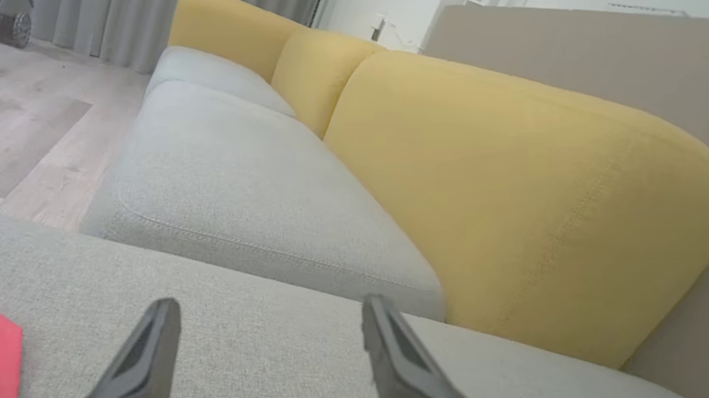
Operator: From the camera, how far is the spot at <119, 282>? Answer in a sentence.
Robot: The estimated depth of the spot at <119, 282> from the camera is 34.3 cm.
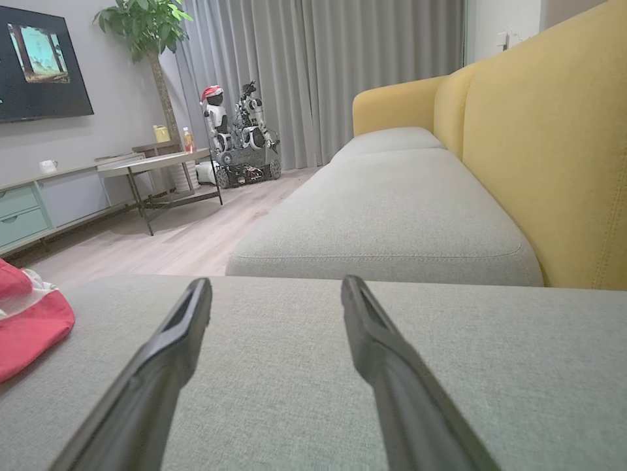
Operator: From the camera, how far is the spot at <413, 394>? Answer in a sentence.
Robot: The estimated depth of the spot at <413, 394> from the camera is 6.7 cm.
